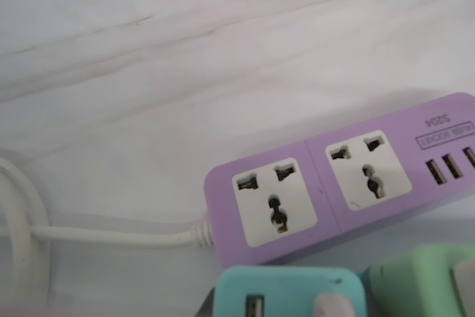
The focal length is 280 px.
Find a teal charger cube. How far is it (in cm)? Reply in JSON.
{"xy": [320, 281], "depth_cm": 7.0}
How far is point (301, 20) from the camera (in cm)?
20.8
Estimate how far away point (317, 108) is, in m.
0.174
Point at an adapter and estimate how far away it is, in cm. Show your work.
Location: (304, 194)
Edges: (344, 127), (373, 224)
Span in pixels = √((373 − 344)² + (224 − 127)²) = 101 px
True span ≈ 4.3 cm
Distance = focal length × true span / span in pixels = 280 × 4.3 / 101 = 11.9 cm
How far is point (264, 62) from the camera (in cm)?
18.9
